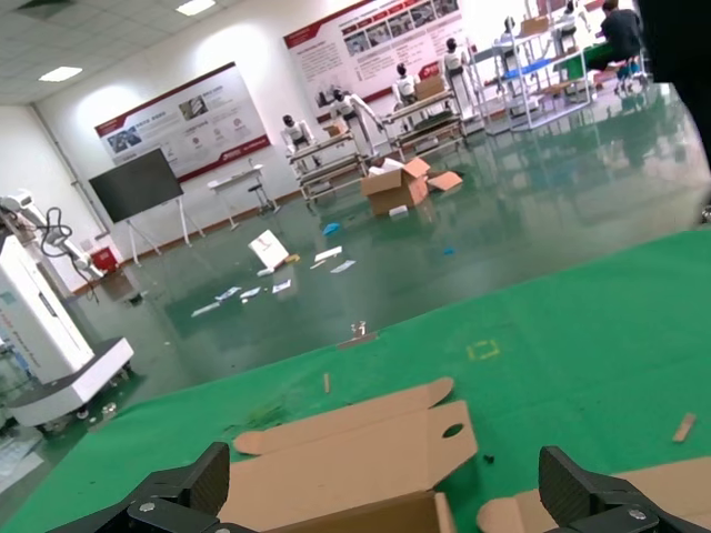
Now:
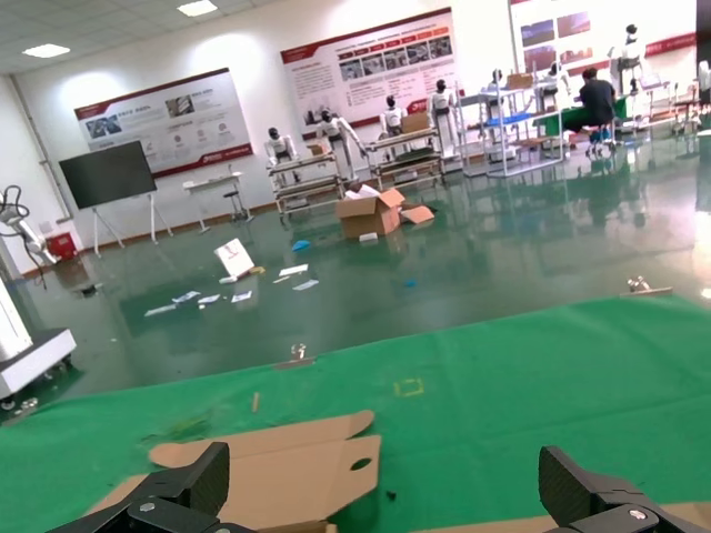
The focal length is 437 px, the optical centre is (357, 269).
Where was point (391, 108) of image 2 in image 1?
[403, 76]
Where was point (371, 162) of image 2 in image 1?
[390, 135]
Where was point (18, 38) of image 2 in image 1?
[32, 66]
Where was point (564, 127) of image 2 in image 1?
[588, 67]
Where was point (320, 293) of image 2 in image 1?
[358, 273]
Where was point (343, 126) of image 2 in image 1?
[357, 102]
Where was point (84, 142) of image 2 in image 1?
[109, 158]
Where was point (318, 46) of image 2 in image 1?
[320, 24]
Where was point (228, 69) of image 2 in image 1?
[234, 63]
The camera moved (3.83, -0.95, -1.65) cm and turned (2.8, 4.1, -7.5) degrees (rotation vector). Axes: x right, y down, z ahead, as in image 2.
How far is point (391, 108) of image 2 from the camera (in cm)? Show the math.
Same point in image 1: (403, 76)
Lens distortion: small
With the camera's turn undone = (403, 76) rotated by (-2.8, -4.1, 7.5) degrees = (394, 108)
Disparity in x = 394 - 391 = 3 px, too small to triangulate
Depth: about 709.3 cm
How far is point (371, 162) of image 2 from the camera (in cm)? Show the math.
Same point in image 1: (390, 135)
Lens distortion: small
With the camera's turn undone = (390, 135) rotated by (-2.8, -4.1, 7.5) degrees = (374, 162)
Disparity in x = 374 - 371 = 3 px, too small to triangulate
Depth: about 709.7 cm
